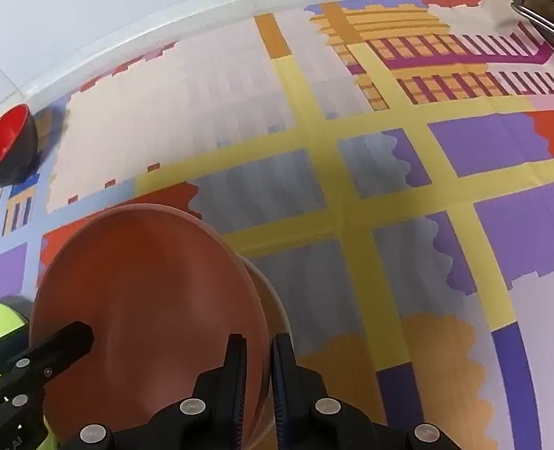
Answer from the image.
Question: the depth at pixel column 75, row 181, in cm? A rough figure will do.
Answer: About 29 cm.

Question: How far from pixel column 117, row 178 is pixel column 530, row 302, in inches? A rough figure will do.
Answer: About 14 in.

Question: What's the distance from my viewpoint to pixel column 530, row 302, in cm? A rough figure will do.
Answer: About 17 cm.

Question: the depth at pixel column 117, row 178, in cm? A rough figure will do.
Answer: About 28 cm.

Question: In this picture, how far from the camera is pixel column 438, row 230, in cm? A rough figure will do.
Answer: About 21 cm.

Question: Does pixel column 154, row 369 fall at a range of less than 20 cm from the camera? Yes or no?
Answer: Yes.

